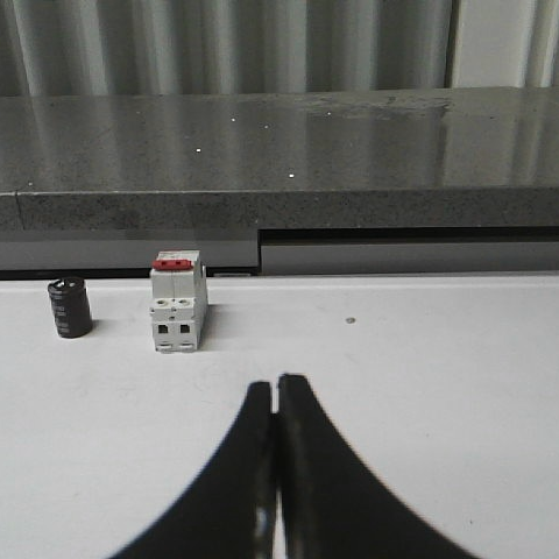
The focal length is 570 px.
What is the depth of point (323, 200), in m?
0.54
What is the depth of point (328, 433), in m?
0.09
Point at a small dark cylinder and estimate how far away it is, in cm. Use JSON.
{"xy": [68, 291], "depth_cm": 47.9}
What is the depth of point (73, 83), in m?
1.08
